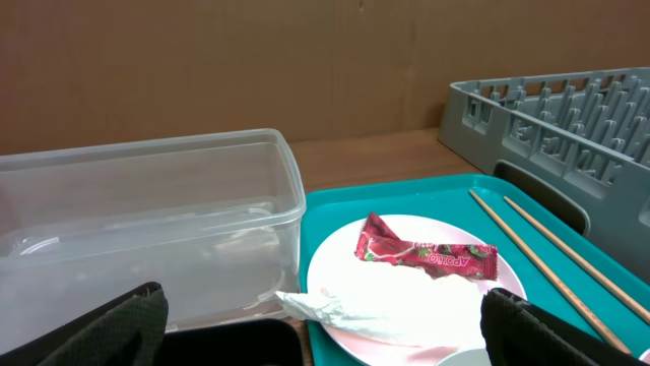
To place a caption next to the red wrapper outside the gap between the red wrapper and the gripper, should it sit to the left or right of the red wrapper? Right
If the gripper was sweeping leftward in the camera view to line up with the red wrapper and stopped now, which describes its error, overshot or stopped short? Overshot
